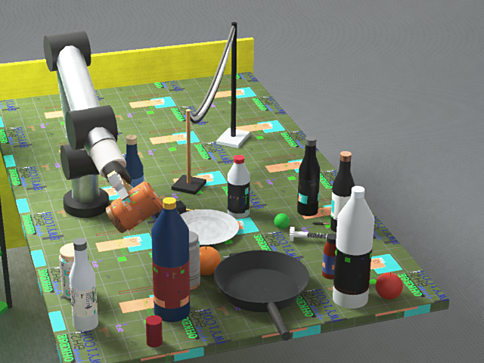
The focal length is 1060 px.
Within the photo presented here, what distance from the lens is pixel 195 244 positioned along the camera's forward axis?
2612 millimetres

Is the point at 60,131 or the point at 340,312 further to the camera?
the point at 60,131

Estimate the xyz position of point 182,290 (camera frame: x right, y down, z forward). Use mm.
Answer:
(-141, 258, 2518)

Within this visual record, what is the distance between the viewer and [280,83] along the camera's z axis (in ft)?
17.665

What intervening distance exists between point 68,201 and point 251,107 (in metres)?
0.902

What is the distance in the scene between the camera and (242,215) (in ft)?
9.799

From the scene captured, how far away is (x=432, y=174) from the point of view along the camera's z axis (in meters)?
4.531

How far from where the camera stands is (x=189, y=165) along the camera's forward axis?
10.199ft

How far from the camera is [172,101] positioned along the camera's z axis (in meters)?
3.694

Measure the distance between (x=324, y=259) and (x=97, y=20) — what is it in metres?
3.811

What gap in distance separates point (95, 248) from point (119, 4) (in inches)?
150.25

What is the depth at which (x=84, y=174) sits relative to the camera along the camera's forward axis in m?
2.935

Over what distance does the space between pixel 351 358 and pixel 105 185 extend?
3.192 feet

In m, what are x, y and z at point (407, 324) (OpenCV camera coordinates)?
(0.557, 0.481, 3.573)

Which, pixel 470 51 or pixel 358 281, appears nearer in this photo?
pixel 358 281

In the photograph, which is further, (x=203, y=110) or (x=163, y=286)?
(x=203, y=110)

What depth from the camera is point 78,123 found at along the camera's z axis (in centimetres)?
261.1
